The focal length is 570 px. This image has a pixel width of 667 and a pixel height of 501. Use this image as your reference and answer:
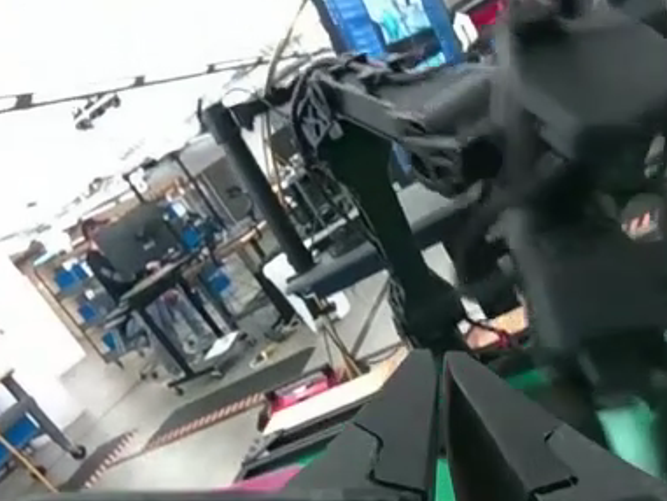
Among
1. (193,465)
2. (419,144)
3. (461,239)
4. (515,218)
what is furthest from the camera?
(193,465)

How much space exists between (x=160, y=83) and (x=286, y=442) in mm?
4974

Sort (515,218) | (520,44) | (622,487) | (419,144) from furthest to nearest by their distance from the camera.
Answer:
(419,144)
(515,218)
(520,44)
(622,487)

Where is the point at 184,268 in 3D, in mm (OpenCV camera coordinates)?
(-1180, 153, 4684)

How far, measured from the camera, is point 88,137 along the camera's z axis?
5.243 m

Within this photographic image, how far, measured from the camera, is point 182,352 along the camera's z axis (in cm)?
481.9

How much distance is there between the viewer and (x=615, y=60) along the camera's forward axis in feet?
0.701

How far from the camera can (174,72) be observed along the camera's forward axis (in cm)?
533.9

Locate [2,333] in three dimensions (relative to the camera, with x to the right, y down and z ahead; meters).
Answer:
(-2.869, 0.733, 5.186)

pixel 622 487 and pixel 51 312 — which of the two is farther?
pixel 51 312

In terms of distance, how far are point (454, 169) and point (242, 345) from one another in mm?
4842

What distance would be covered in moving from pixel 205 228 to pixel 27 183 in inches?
64.12

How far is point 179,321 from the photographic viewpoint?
4969 millimetres

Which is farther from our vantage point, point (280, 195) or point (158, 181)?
point (158, 181)

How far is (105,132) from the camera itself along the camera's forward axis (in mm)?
5268

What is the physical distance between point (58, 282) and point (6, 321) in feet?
1.731

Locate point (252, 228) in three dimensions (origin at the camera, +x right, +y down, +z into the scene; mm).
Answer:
(-705, -189, 5183)

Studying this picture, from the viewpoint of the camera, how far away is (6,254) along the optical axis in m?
5.360

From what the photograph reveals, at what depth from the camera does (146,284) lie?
4476 mm

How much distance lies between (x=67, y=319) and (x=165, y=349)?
1301mm

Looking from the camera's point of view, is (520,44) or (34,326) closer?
(520,44)

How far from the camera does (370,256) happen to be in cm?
110.8

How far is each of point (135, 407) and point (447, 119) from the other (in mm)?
5331
